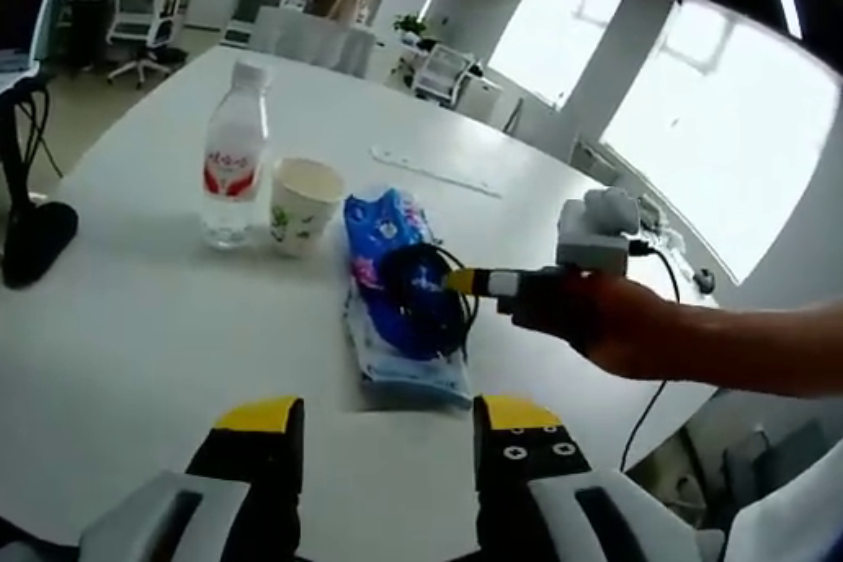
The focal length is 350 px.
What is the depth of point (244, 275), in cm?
29.6
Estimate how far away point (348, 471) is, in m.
0.203
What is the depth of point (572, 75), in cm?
290.9
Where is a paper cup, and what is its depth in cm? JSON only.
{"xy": [307, 214], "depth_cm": 29.9}
